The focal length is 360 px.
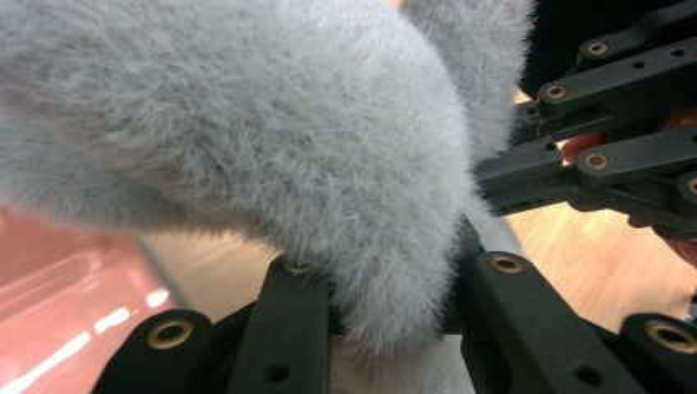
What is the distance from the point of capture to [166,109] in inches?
2.55

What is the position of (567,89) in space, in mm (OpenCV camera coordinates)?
(68, -33, 108)

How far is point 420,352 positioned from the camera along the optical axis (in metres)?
0.078

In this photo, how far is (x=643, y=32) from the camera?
0.359ft

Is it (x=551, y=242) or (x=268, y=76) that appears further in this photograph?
(x=551, y=242)

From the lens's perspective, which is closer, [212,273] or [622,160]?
[622,160]

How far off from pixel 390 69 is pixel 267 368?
0.060 meters

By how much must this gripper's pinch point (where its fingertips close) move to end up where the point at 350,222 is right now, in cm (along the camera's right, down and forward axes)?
(-1.0, -0.1, -4.1)

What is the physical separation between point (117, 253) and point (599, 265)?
450 millimetres

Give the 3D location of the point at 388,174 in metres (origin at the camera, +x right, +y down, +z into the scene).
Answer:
(0.008, -0.004, 0.072)

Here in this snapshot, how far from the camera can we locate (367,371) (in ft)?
0.255

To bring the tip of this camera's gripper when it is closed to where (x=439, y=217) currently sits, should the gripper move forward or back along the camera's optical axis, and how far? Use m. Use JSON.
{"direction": "back", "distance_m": 0.038}

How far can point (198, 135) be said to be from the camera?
67mm

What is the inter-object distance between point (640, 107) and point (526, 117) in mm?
31

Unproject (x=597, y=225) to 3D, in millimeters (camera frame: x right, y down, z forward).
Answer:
(285, 33, 401)

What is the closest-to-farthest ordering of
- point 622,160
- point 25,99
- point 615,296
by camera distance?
point 25,99, point 622,160, point 615,296

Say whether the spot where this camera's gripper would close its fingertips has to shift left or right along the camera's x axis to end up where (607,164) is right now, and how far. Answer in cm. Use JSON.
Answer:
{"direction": "right", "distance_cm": 5.7}

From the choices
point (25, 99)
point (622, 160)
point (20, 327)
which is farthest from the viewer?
point (20, 327)

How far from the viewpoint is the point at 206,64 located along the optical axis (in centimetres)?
6.5

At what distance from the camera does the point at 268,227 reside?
0.242ft

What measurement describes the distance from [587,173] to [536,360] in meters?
0.064

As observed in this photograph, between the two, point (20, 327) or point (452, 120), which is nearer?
point (452, 120)

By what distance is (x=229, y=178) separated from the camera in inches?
2.75

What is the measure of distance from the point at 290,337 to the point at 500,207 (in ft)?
0.214

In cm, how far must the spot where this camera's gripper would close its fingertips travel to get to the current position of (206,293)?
20.3

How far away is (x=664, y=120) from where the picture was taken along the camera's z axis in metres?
0.112

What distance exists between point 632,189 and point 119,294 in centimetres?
29.1
